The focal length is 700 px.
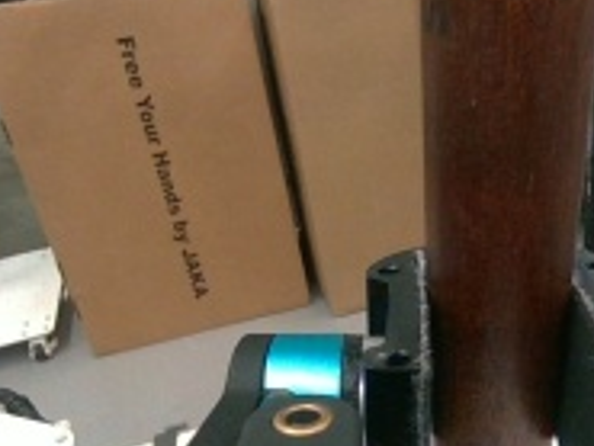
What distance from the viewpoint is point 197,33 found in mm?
1824

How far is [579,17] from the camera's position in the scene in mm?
73

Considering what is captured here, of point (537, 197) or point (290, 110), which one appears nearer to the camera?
point (537, 197)

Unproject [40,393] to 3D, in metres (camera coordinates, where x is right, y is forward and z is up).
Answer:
(-0.678, 1.984, -0.462)

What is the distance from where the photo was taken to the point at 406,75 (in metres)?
1.849

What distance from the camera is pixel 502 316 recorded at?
3.34 inches

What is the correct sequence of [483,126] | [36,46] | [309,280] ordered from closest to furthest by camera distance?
[483,126]
[36,46]
[309,280]

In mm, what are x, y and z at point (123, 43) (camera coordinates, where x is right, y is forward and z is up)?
(-402, 1805, 426)

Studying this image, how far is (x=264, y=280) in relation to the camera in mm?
2081

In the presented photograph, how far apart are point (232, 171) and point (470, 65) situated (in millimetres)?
1895

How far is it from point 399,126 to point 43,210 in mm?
943

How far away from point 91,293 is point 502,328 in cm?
202.3

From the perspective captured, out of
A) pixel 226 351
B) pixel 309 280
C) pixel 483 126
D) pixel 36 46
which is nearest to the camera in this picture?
pixel 483 126

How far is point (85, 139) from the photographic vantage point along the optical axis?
73.71 inches

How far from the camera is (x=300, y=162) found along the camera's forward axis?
1.895 meters

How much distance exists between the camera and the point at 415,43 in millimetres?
1825

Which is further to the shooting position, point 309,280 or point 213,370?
point 309,280

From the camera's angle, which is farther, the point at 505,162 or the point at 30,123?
the point at 30,123

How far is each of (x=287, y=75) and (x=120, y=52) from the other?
1.305 ft

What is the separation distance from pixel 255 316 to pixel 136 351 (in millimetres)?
346

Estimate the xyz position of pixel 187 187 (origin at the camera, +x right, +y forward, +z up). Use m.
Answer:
(-0.280, 1.953, 0.090)

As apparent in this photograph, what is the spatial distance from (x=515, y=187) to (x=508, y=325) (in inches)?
0.73

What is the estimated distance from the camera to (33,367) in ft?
6.927
